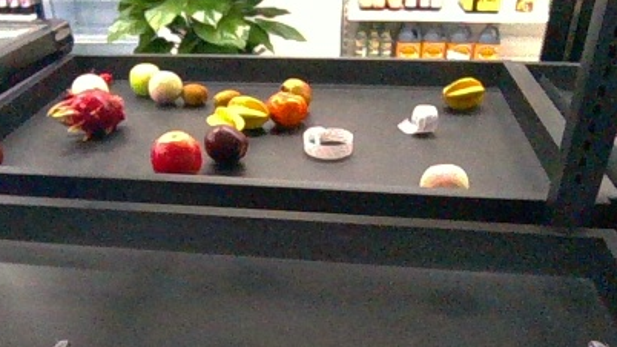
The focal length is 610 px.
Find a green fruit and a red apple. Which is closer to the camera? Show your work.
Green fruit: pixel (143, 72), depth ~ 150.0 cm
Red apple: pixel (177, 154), depth ~ 109.8 cm
Comparison: 109.8 < 150.0
Closer: red apple
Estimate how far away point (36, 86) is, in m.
1.410
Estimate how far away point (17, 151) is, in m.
1.228
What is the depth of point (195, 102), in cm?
143.7
